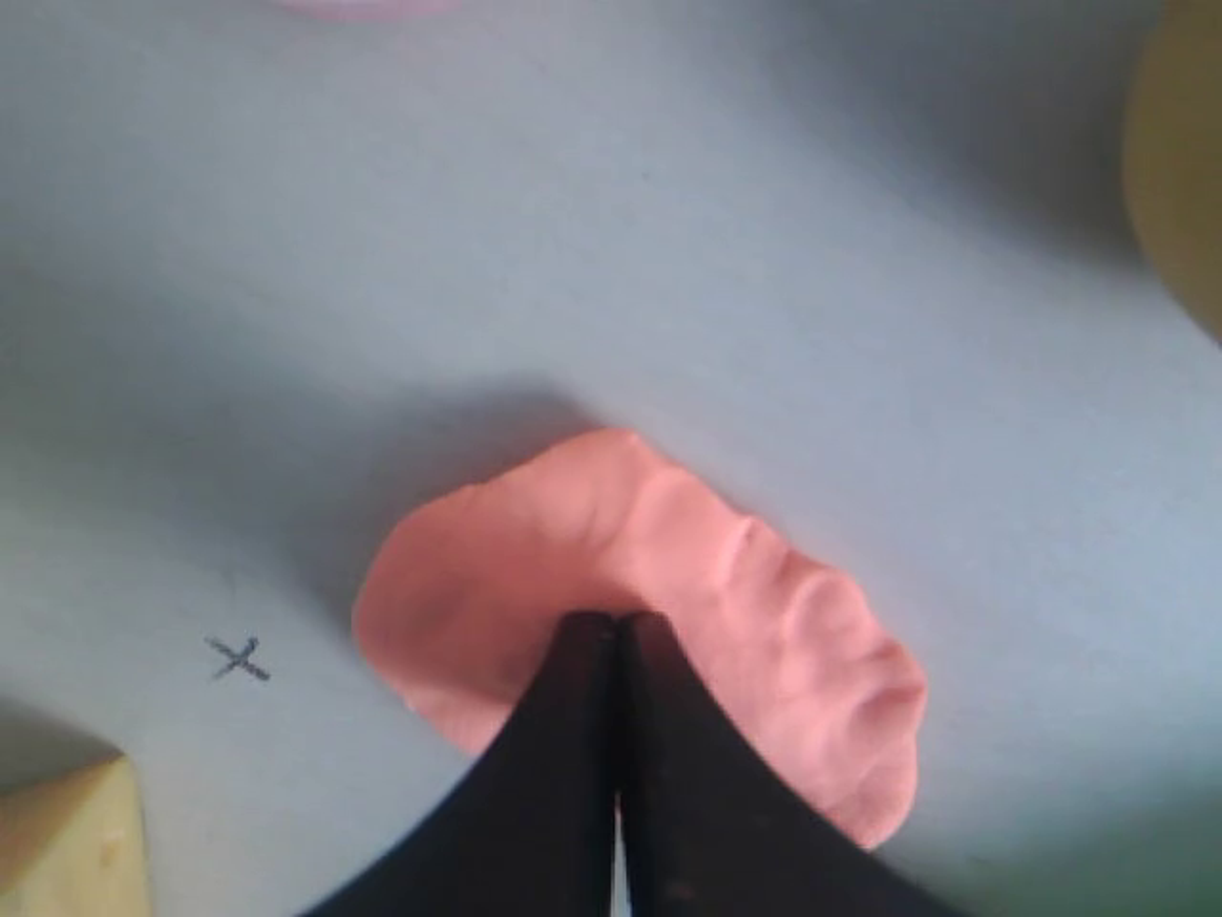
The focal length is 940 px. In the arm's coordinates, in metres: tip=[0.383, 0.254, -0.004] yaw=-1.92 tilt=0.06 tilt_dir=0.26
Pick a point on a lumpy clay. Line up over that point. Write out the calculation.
Lumpy clay: pixel (766, 612)
Going straight down, the gripper lands at: (621, 605)
Error right in the image ≈ 0.020 m
Error up in the image ≈ 0.005 m
Image right, in the arm's axes = (cos(yaw), sin(yaw)) = (cos(-1.92), sin(-1.92)) = (-0.342, -0.940)
Image up, in the arm's axes = (-sin(yaw), cos(yaw)) = (0.940, -0.342)
Move = error right * image right + error up * image up = 0.020 * (-0.342, -0.940) + 0.005 * (0.940, -0.342) = (-0.002, -0.021) m
Target = tip + move = (0.383, 0.254) + (-0.002, -0.021) = (0.381, 0.233) m
Length of the move = sqrt((-0.002)^2 + (-0.021)^2) = 0.021 m
Lined up before moving (within 0.02 m)? 0.021 >= 0.02, so no
